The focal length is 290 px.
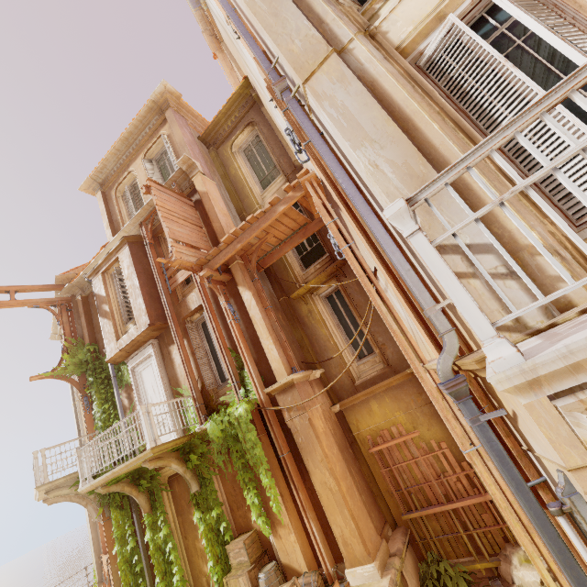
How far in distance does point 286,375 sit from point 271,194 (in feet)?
22.8

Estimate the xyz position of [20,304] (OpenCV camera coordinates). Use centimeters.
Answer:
(-1146, 48, 1233)

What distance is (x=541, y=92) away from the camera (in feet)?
8.77

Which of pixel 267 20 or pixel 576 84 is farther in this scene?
pixel 267 20

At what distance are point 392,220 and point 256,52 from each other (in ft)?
15.1

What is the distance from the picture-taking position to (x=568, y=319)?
2.06m

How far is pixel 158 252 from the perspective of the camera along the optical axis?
37.5 ft

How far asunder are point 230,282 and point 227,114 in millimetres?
7730

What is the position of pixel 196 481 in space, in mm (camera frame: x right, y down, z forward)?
(-2792, 5412, 8469)

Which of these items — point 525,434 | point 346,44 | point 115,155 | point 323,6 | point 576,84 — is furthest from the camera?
point 115,155

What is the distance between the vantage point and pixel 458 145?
2.91m

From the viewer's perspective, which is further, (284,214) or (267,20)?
(284,214)

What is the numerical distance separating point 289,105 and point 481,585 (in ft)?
33.6

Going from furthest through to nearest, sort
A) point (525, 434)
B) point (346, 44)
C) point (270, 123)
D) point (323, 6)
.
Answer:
1. point (270, 123)
2. point (323, 6)
3. point (346, 44)
4. point (525, 434)

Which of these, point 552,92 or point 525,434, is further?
point 525,434

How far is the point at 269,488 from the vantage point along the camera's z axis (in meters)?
7.14

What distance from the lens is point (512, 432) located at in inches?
112

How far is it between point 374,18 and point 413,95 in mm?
1529

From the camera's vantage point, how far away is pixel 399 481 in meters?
7.50

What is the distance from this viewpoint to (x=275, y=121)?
34.5 ft

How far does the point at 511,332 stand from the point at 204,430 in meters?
8.40

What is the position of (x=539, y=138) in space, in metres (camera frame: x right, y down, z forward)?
(2.45, -1.54, 2.92)

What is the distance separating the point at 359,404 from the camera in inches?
330
